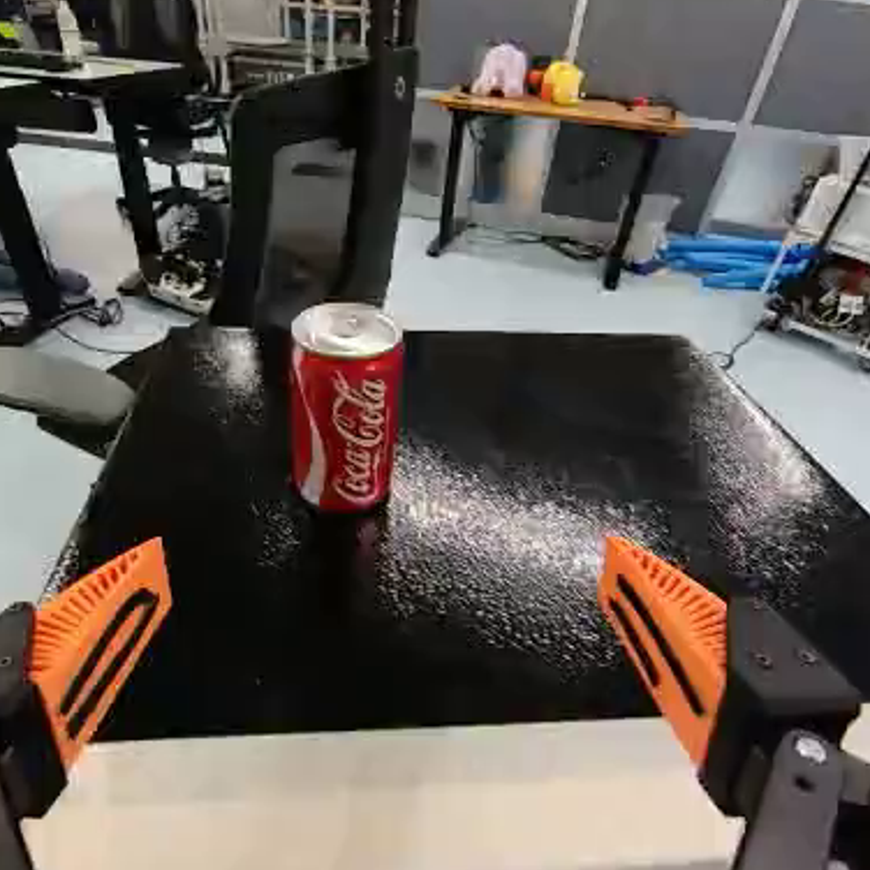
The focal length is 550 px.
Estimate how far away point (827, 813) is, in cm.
9.2
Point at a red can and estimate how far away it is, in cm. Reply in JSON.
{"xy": [348, 343], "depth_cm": 28.0}
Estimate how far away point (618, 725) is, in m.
0.248
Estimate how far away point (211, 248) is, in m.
2.187
